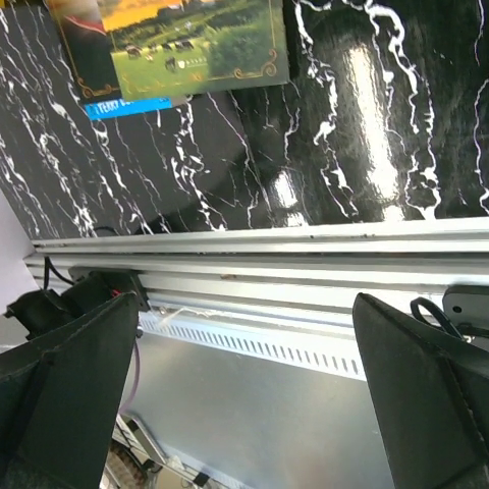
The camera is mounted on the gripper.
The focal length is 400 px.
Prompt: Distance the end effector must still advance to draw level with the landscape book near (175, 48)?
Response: 0.228 meters

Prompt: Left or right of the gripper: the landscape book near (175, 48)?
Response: left

